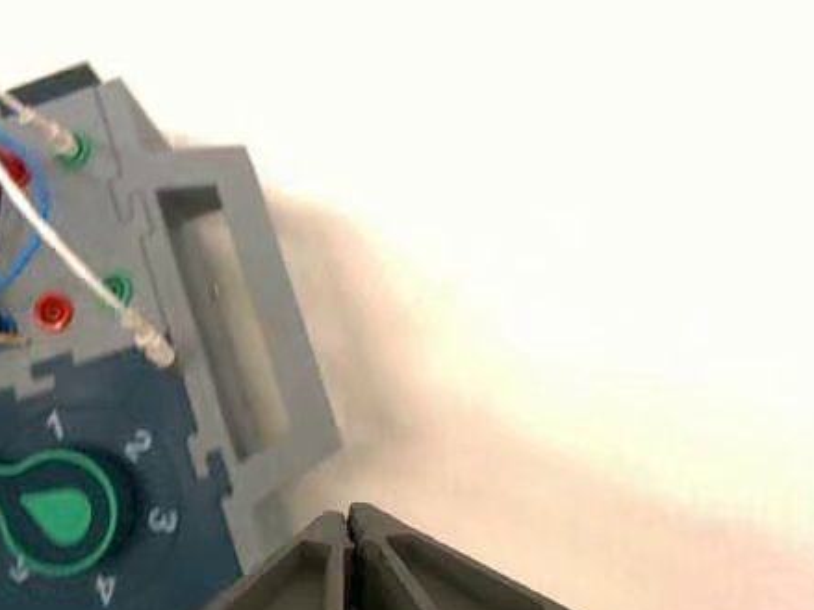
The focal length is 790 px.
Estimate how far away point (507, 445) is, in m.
0.352
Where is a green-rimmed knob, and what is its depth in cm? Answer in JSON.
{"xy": [54, 497], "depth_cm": 26.6}
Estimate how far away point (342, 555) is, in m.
0.112
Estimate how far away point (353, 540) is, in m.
0.123
